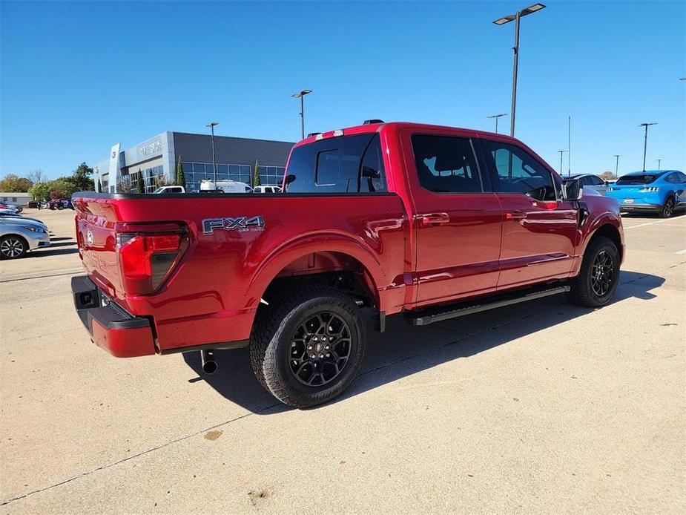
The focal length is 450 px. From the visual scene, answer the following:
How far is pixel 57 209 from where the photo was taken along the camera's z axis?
215ft

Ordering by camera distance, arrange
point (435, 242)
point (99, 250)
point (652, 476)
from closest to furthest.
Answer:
point (652, 476)
point (99, 250)
point (435, 242)

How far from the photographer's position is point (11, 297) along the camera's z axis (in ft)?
21.1

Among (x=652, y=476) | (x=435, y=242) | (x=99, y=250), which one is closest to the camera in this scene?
(x=652, y=476)

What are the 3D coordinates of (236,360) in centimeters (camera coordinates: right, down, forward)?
(-93, 90, 396)

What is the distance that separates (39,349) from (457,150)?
14.1 feet

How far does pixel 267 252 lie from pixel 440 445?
153 centimetres

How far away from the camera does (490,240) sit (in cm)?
400

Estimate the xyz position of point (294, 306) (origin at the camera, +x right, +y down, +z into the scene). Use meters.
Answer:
(-0.32, 0.32, 2.94)

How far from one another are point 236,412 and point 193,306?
2.95 ft

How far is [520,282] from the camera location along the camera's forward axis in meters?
4.40

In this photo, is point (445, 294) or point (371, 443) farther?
point (445, 294)

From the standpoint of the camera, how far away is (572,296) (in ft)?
17.8

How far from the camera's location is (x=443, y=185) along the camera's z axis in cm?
373

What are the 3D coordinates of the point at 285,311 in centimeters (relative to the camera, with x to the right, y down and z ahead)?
(-37, 35, 292)

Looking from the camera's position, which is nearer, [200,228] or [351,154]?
[200,228]

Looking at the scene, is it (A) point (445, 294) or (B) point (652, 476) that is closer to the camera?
(B) point (652, 476)

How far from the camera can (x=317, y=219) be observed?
296 centimetres

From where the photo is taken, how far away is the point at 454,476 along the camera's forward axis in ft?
7.68

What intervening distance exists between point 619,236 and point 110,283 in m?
5.60

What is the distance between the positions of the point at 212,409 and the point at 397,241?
176cm

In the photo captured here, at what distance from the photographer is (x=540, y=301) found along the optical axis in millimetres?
5773

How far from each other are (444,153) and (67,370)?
3.65m
